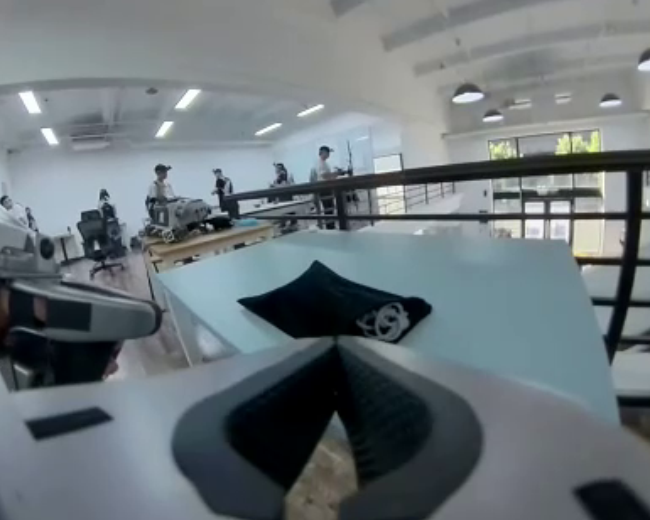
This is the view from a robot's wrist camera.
the spot at pixel (399, 264) camera distance: 0.7 m
true distance the spot at pixel (146, 352) to the spot at pixel (395, 4): 5.5 m
real distance the spot at pixel (399, 264) to the spot at pixel (203, 71): 2.8 m
